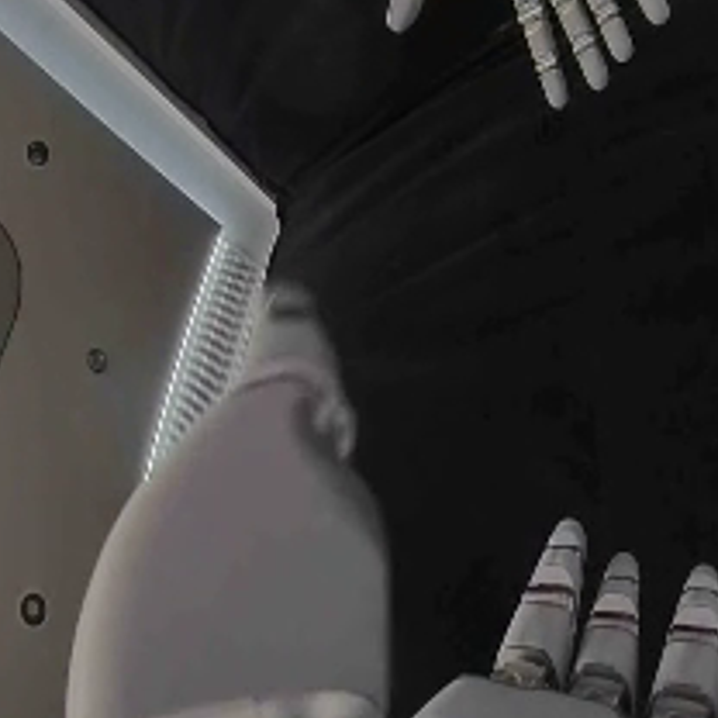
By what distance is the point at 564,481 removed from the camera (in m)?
0.61

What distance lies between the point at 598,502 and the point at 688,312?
256 mm

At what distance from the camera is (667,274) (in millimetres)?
592

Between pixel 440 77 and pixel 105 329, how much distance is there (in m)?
1.04

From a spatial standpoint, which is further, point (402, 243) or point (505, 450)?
point (402, 243)

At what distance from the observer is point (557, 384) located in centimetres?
67.6

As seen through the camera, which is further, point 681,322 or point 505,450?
point 505,450

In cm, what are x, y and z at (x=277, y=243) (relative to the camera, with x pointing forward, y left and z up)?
(157.6, 27.6, 30.7)

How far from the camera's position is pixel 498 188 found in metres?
0.91

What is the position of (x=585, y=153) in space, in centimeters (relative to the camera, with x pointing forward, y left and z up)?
(78.2, -40.5, 31.8)

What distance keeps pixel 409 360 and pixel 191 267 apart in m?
0.82

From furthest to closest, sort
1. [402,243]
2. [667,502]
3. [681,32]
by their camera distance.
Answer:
[402,243] → [681,32] → [667,502]

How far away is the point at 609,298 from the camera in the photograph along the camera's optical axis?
0.65 meters

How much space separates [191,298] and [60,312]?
1.324 ft

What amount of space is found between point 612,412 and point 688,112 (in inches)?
18.44

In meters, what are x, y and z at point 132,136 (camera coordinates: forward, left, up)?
(1.244, 0.655, 0.502)

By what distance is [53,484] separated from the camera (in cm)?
108.5

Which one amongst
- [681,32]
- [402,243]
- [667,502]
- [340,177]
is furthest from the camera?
[340,177]

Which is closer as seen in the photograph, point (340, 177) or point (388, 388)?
point (388, 388)

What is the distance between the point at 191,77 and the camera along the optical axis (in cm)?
131.2

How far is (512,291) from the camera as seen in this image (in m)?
0.80

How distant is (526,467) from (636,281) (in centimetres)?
29.0

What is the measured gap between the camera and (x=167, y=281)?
1365 millimetres
